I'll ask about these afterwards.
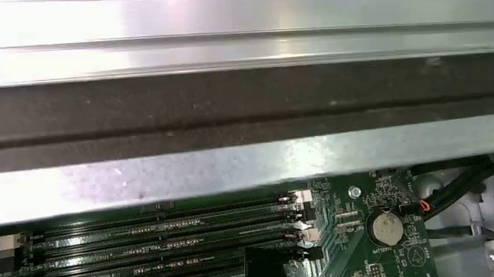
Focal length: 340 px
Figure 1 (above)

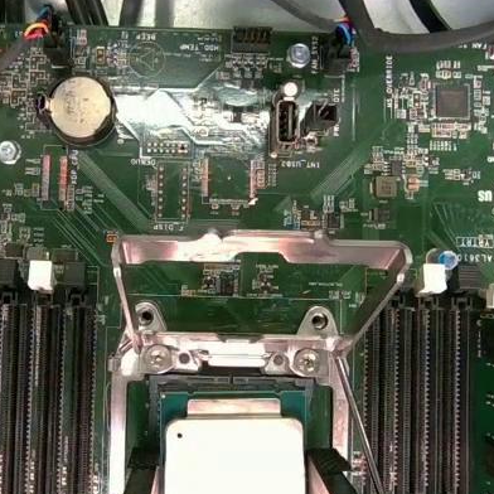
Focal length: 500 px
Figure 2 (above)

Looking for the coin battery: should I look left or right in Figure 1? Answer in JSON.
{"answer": "right"}
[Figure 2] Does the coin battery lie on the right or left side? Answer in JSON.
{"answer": "left"}
